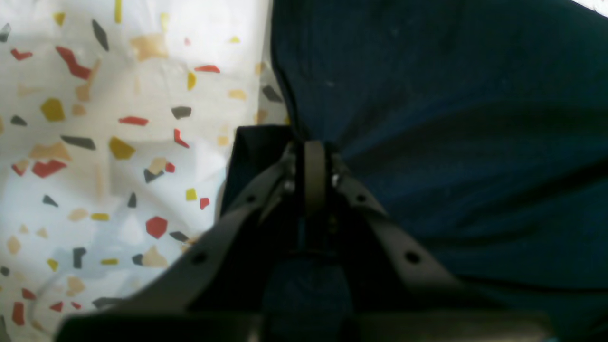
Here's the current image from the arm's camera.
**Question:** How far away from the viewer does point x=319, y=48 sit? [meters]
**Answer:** 0.137 m

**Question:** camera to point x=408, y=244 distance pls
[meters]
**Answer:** 0.067 m

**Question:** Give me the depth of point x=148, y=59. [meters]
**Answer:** 0.136 m

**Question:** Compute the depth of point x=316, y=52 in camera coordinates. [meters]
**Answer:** 0.137 m

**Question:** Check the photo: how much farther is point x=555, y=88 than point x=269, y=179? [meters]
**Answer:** 0.060 m

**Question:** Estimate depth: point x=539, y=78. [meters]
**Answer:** 0.155 m

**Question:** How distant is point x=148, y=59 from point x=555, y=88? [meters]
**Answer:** 0.238 m

